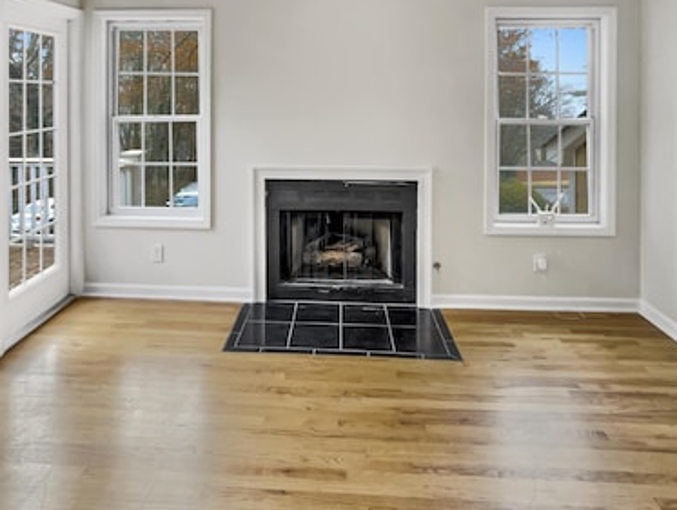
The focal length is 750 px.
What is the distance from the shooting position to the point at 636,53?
492 cm

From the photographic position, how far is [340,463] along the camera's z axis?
2907 mm

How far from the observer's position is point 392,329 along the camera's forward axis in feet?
15.4

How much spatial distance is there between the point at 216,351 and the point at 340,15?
2.36 meters

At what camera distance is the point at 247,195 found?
5.13 m

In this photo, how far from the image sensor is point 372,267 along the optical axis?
17.6 feet

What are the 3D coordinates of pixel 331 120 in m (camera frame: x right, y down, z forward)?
(-0.05, -0.91, 5.05)

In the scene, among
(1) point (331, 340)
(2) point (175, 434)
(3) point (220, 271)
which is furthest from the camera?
(3) point (220, 271)

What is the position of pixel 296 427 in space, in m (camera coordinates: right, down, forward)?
(-0.18, 0.73, 3.23)

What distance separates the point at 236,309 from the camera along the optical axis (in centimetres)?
506

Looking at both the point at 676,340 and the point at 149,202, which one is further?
the point at 149,202

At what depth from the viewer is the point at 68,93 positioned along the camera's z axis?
493 cm

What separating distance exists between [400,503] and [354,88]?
3.10m

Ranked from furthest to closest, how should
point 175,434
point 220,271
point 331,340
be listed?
point 220,271, point 331,340, point 175,434

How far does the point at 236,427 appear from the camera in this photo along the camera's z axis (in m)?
3.21

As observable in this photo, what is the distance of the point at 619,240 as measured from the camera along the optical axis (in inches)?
200

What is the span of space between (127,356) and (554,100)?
3223 mm

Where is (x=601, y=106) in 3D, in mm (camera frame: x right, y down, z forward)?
(1752, -996, 5038)

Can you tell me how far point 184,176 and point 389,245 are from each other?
1526 mm

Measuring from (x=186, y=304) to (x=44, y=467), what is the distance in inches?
94.8

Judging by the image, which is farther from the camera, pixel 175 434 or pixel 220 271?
pixel 220 271

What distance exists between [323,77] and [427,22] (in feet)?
2.53

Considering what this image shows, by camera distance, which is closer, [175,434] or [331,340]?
[175,434]
